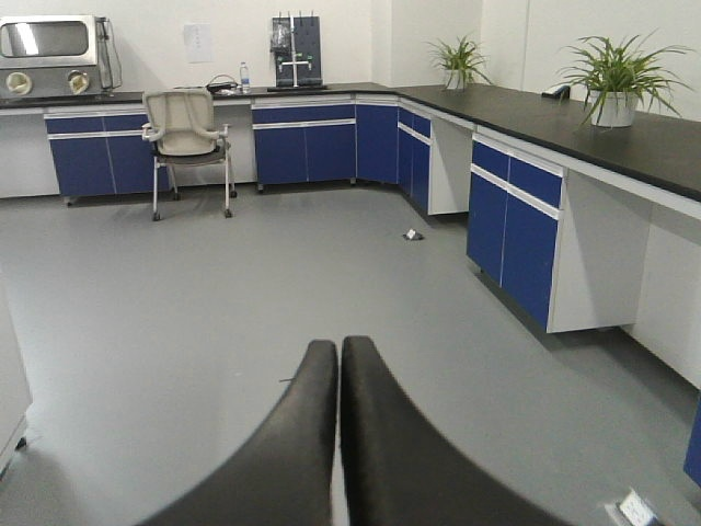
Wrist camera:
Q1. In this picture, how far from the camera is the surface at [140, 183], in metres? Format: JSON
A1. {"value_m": 4.01}

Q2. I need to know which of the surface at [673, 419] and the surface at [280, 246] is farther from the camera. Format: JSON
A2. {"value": "surface at [280, 246]"}

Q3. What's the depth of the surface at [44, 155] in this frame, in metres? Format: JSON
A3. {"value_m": 4.15}

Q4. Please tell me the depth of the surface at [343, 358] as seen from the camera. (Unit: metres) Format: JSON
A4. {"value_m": 0.11}

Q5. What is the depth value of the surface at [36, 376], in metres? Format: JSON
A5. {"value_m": 1.94}

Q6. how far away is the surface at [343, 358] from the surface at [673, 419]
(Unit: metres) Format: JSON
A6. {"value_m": 1.85}

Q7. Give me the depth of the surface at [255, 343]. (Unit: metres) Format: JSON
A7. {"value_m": 2.08}

